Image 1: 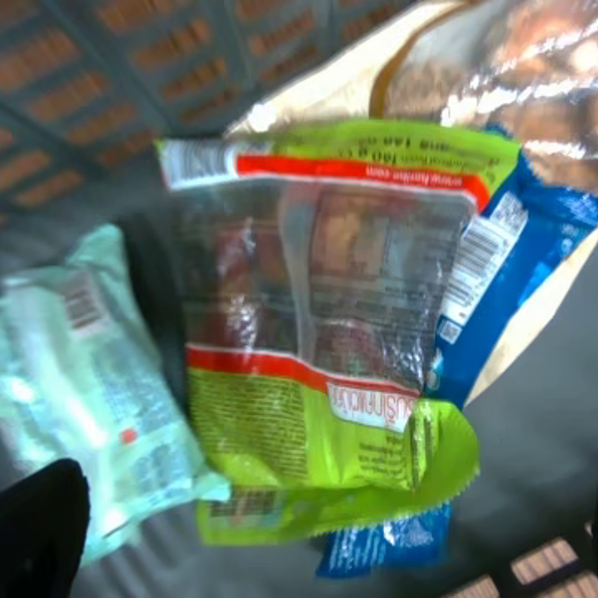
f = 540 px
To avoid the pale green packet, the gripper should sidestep right.
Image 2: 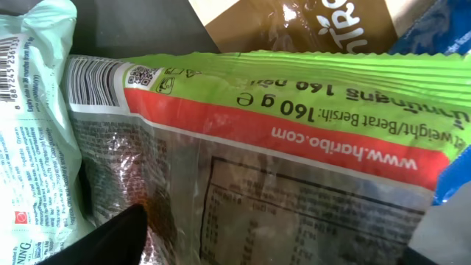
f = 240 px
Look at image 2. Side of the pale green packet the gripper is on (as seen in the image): right
